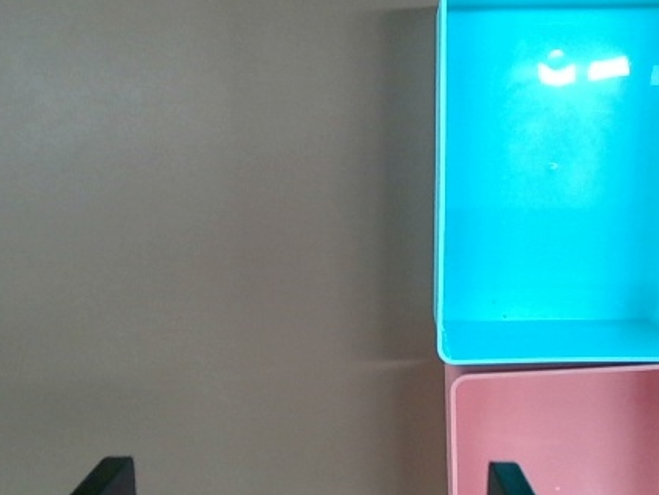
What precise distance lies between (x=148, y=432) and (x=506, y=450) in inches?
14.45

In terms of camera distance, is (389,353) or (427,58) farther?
(389,353)

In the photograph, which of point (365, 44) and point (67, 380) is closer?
point (365, 44)

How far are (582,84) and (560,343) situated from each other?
9.57 inches

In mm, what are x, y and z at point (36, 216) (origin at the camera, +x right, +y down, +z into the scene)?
(-285, -30, 595)

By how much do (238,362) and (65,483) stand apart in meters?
0.227

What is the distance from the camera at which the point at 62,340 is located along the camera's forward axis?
2.001ft

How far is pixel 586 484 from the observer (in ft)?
1.975

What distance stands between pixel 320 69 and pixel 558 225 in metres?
0.273

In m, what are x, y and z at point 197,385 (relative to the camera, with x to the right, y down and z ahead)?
(-0.133, 0.139, 0.609)

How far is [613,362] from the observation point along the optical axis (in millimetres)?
494

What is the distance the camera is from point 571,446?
598mm

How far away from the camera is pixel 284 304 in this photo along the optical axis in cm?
59.5

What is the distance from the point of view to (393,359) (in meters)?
0.596

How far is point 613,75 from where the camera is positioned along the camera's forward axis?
1.810ft

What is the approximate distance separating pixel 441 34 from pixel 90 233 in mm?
377

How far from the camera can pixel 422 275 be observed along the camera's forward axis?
1.917ft

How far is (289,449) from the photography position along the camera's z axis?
0.614 metres

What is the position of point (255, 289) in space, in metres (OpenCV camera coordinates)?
(-0.073, 0.041, 0.594)

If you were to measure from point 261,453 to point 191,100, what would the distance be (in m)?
0.358
